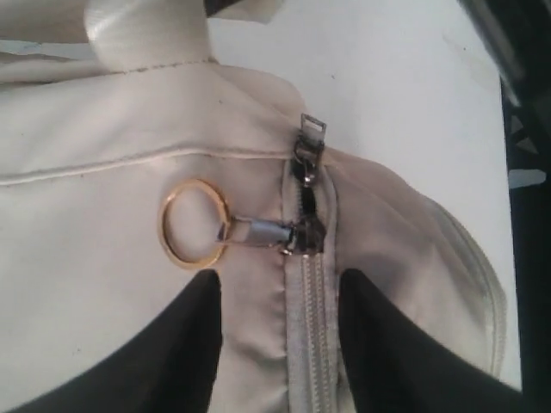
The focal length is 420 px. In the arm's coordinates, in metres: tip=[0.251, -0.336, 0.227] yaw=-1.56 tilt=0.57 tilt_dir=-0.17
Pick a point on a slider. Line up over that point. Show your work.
Slider: pixel (306, 237)
Where the gripper would land: (273, 297)
Gap right in the image ≈ 0.009 m
Gap up in the image ≈ 0.019 m
Image right, in the arm's axes = (cos(yaw), sin(yaw)) = (cos(-1.56), sin(-1.56)) = (0.011, -1.000)
Image up, in the arm's axes = (-sin(yaw), cos(yaw)) = (1.000, 0.011)
Move = gap right × image right + gap up × image up = 0.009 × (0.011, -1.000) + 0.019 × (1.000, 0.011) = (0.019, -0.009) m
New position = tip + move = (0.251, -0.336) + (0.019, -0.009) = (0.270, -0.345) m
Length of the move = √(0.019² + (-0.009)²) = 0.021 m
Lined up before moving (within 0.02 m)? 0.021 ≥ 0.02, so no
